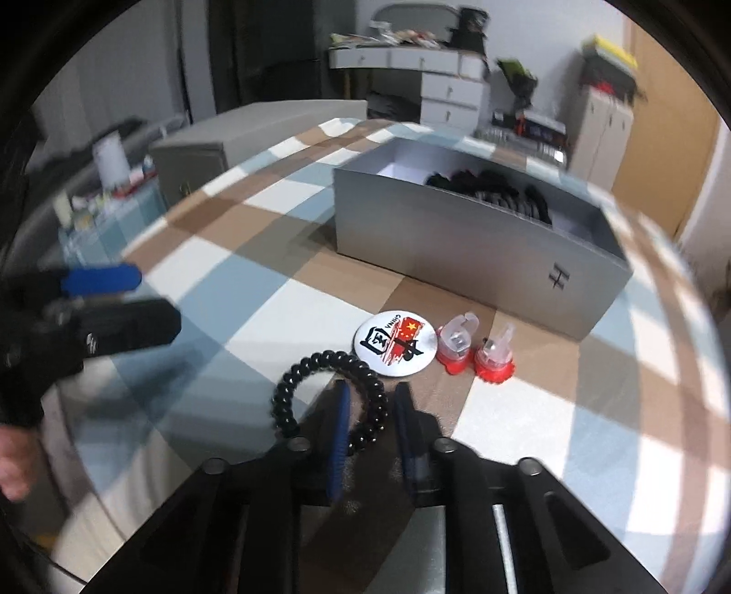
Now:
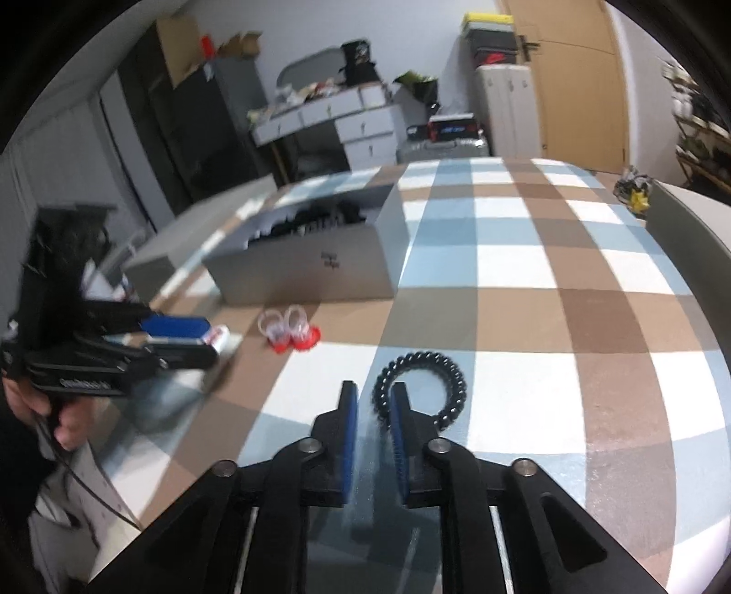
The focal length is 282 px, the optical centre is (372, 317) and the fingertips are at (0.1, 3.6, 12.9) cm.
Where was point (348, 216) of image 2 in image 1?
[541, 213]
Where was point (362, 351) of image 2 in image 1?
[560, 406]
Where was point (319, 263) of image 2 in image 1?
[538, 270]
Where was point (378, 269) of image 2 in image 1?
[597, 311]
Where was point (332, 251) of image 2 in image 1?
[568, 267]
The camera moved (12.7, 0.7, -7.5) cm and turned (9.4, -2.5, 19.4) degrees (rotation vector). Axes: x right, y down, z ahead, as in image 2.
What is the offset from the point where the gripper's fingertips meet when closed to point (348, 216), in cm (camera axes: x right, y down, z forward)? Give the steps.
Match in image 1: (541, 213)
Lens distortion: too large to triangulate
Depth ≈ 25.4 cm
Right of the camera ≈ -2.3 cm
Down from the camera ≈ -9.5 cm
From the fingertips = (right, down, depth) - fingertips = (-2.3, -9.5, 25.4) - (0.1, 3.6, 12.9) = (-2.4, -13.1, 12.5) cm
If I closed now, would that point be between the fingertips? no
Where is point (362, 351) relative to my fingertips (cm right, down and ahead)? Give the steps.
Match in image 1: (560, 406)
Lens distortion: too large to triangulate
Depth ≈ 18.5 cm
Right of the camera = (x - centre x) × depth / focal length = (362 - 372) × 18.5 / 282 = -0.7 cm
Down from the camera = (y - centre y) × depth / focal length = (351 - 317) × 18.5 / 282 = 2.2 cm
From the fingertips = (right, down, depth) - fingertips = (-0.7, 2.2, 18.5) - (0.1, 3.6, 12.9) = (-0.8, -1.4, 5.6) cm
If I closed now, would that point be between the fingertips? no
